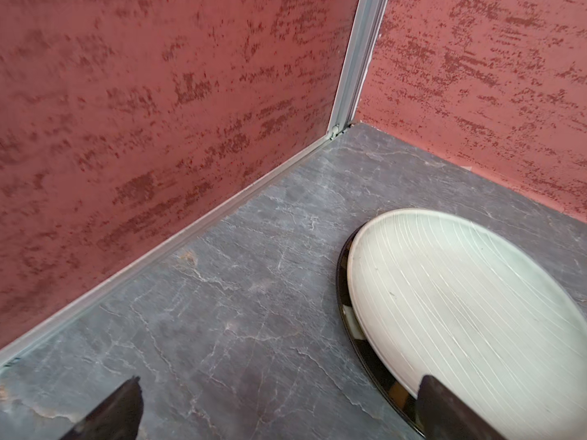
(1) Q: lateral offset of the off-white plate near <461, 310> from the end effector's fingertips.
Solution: It's 16.1 centimeters right.
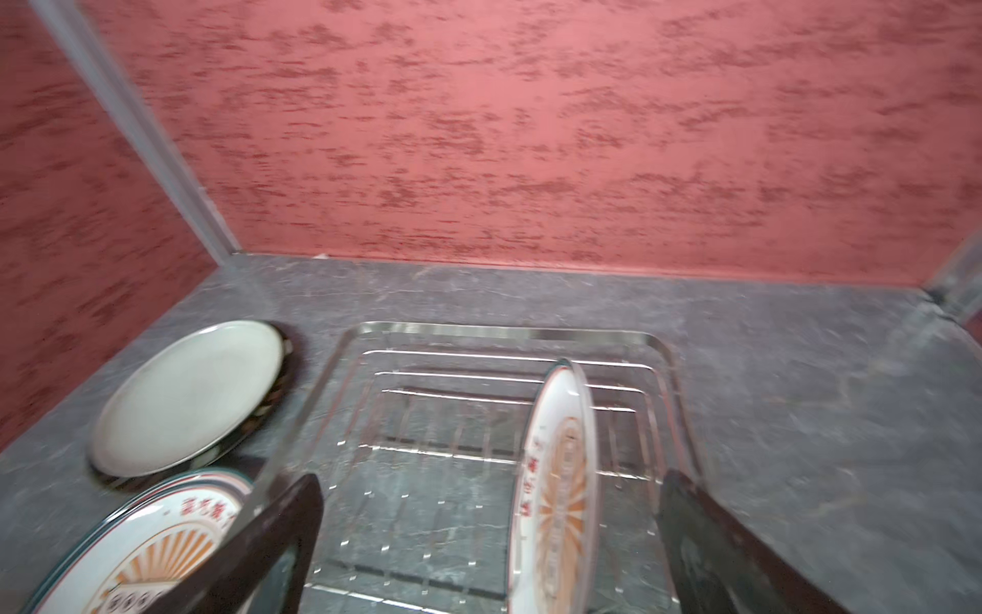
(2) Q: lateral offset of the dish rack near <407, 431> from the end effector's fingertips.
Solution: It's 8.4 centimeters left.
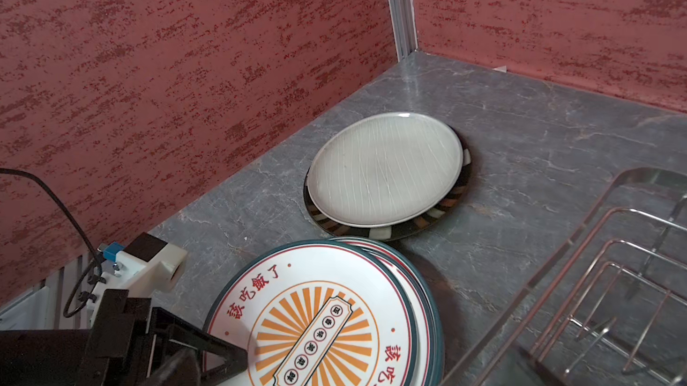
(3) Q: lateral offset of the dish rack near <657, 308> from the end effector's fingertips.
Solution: It's 25.2 centimeters right.
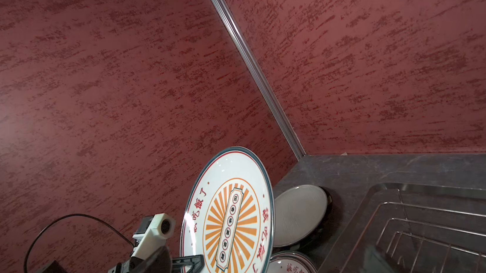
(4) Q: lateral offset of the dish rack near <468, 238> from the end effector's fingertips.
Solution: It's 31.1 centimeters right.
